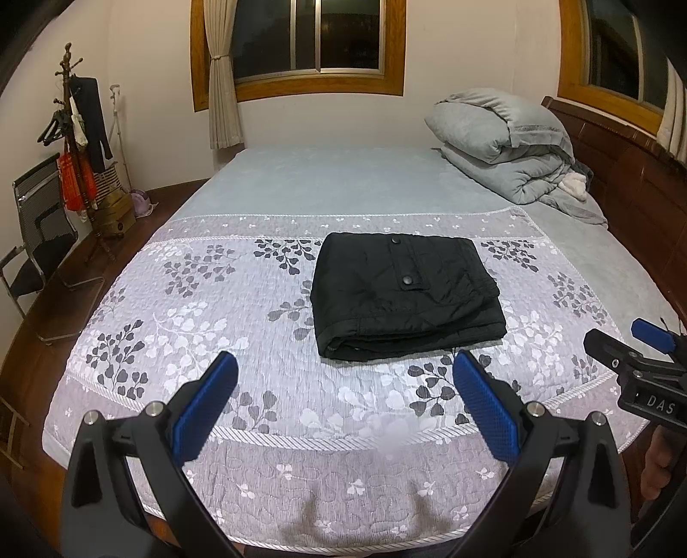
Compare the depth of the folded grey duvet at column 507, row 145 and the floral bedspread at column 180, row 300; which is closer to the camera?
floral bedspread
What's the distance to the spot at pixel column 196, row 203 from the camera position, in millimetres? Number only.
869
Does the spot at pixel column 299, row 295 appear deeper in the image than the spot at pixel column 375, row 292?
yes
